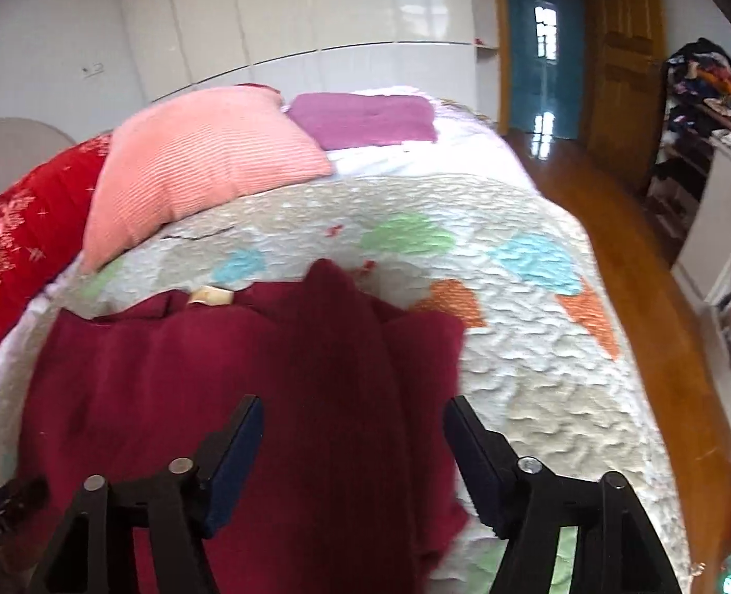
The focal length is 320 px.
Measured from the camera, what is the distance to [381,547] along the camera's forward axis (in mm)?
107

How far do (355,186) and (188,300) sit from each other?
26.1 cm

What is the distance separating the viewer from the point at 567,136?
2.289m

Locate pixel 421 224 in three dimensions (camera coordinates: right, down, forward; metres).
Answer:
(0.059, -0.076, 0.329)

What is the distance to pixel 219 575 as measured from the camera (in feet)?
0.325

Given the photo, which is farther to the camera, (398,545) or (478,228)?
(478,228)

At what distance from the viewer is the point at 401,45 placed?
1.351m

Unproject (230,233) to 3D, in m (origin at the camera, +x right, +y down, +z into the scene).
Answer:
(-0.165, -0.081, 0.367)

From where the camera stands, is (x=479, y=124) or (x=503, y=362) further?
(x=479, y=124)

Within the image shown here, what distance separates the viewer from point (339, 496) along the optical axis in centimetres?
13.1

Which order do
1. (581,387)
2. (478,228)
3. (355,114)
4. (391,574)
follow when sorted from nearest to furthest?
(391,574) < (581,387) < (478,228) < (355,114)

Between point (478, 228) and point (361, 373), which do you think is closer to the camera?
point (361, 373)

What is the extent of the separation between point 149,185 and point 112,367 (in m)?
0.271

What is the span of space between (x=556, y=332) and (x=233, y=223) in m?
0.380

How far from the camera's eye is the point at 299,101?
733 millimetres

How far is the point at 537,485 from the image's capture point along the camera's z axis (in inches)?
2.41

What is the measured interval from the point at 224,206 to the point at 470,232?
33.7 cm

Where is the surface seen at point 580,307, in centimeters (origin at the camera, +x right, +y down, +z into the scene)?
(18.6, 0.6, 23.3)

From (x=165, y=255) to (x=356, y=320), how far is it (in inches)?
11.97

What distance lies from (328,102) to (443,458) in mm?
801

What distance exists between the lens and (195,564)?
3.7cm

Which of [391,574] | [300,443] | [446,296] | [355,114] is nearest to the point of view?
[391,574]

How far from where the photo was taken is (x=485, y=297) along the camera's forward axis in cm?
24.9
